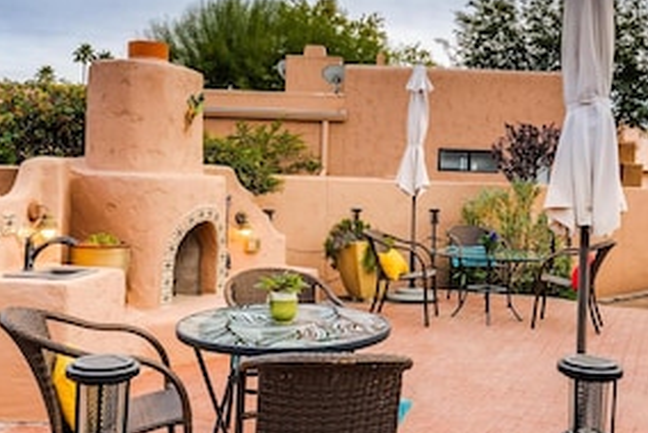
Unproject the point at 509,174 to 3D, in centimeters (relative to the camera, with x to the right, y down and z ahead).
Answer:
(354, -81, 1263)

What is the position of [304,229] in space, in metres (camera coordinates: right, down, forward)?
(-0.26, 0.17, 10.53)

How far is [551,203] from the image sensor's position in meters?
4.04

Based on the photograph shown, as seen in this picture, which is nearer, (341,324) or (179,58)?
(341,324)

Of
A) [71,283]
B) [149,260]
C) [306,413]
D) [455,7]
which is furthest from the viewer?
[455,7]

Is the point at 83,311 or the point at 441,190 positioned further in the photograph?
the point at 441,190

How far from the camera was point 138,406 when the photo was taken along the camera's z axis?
11.9 ft

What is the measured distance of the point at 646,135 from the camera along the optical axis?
1872 centimetres

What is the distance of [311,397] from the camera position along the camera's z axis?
9.21ft

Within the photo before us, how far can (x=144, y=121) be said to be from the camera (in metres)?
6.62

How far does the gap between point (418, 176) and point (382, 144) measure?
23.3 feet

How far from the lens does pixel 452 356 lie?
6.56 m

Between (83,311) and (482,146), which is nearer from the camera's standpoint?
(83,311)

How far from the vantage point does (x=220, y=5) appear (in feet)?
97.8

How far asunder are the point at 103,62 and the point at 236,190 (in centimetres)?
229

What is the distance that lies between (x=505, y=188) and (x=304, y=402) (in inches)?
336

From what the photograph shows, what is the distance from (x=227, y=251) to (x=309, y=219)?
10.2 ft

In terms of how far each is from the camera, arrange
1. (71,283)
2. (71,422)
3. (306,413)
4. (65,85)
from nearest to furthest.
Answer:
(306,413), (71,422), (71,283), (65,85)

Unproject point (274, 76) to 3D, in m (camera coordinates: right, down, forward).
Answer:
(-1.98, -5.94, 28.64)

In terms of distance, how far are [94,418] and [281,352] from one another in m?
1.42

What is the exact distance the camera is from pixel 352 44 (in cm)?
3008

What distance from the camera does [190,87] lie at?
7.16 meters

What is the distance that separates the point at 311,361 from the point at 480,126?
1368cm
